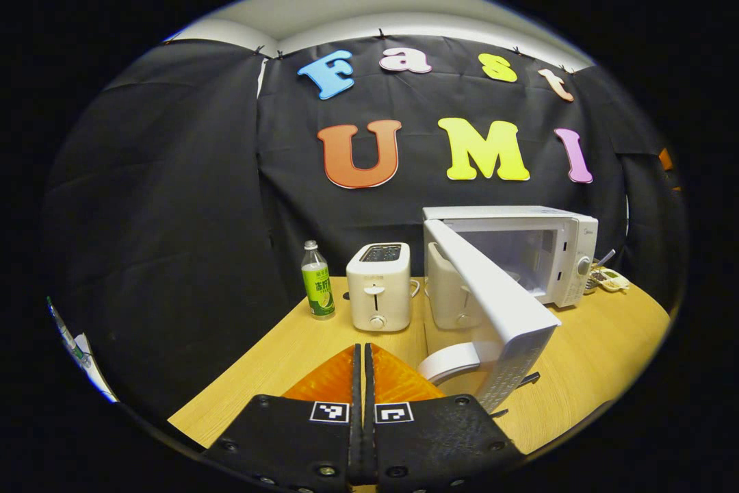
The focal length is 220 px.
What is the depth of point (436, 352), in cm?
10.8
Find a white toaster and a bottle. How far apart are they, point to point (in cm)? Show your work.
White toaster: pixel (376, 271), depth ≈ 38.4 cm
Bottle: pixel (315, 271), depth ≈ 44.4 cm
Offset in the image plane ≈ 12.6 cm
Depth offset = 44.4 - 38.4 = 6.0 cm
Distance = √(offset in the image plane² + depth offset²) = √(12.6² + 6.0²) = 14.0 cm
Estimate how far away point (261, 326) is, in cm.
71.8
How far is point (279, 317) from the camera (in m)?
0.792
